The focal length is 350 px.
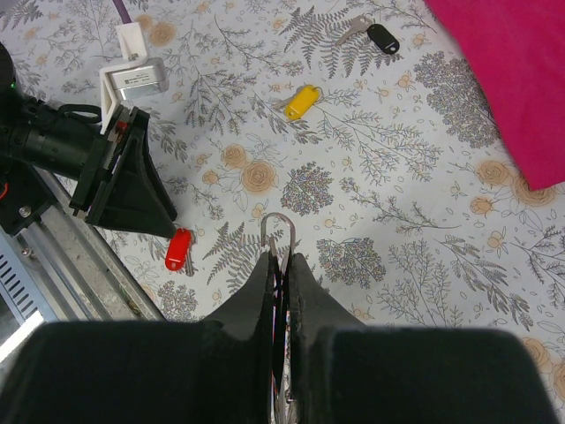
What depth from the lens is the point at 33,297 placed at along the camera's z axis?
1.320 feet

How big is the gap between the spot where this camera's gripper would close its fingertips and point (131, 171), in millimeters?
218

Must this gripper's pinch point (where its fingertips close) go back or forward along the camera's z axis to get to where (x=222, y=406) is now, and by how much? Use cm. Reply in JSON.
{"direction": "back", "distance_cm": 11.5}

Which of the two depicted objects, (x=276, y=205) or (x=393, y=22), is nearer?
(x=276, y=205)

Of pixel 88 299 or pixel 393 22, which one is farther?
pixel 393 22

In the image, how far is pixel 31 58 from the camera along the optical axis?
1.649ft

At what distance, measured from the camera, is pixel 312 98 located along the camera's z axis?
1.334 ft

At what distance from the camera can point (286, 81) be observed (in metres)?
0.424

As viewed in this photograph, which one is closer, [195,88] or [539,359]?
[539,359]

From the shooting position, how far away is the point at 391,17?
0.424 m

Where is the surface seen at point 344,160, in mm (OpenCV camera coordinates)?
(66, -62, 385)

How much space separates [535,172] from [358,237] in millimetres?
185

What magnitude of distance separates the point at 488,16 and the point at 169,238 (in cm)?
43.3

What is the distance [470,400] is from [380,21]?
48.3 centimetres

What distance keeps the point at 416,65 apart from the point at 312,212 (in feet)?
0.702

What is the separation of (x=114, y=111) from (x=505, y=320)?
396 millimetres

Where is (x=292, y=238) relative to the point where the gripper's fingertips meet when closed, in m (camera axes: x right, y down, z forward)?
(0.008, 0.006, 0.217)

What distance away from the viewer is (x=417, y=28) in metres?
0.415

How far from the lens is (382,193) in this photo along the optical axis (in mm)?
370

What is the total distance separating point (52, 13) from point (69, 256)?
15.12 inches

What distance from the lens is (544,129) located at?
34.5 cm

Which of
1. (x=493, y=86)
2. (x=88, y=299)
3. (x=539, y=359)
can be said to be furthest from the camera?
(x=88, y=299)

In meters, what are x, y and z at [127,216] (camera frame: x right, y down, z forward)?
(-0.152, 0.001, 0.330)

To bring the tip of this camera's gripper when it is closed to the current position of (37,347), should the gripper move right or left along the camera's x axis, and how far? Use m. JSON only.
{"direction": "left", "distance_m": 0.023}

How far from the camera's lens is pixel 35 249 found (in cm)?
41.9

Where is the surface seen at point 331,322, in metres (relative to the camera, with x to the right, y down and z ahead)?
(0.010, 0.023, 0.076)

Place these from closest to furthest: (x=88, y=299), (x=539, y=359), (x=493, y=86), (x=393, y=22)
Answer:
(x=539, y=359)
(x=493, y=86)
(x=88, y=299)
(x=393, y=22)
